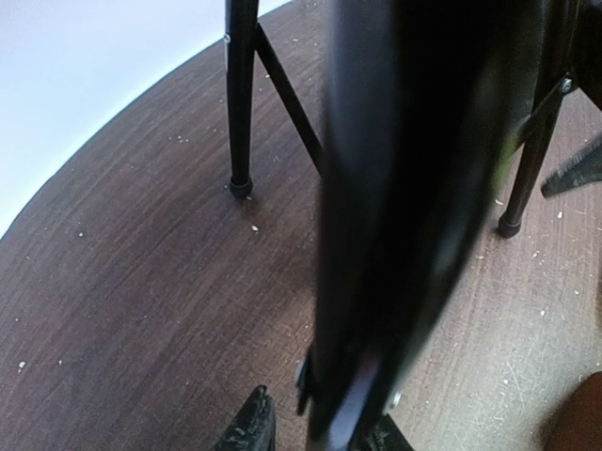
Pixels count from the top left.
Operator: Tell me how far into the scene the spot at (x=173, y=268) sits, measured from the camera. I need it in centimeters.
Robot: 22.8 cm, roughly.
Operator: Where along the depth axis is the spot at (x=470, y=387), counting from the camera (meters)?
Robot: Looks like 0.169 m.
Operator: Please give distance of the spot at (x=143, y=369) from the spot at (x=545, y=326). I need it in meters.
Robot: 0.290 m
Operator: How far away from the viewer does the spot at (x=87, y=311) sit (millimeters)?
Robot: 211 mm.
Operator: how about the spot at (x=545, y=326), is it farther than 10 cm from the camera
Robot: Yes
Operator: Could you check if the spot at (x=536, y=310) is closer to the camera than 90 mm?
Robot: No
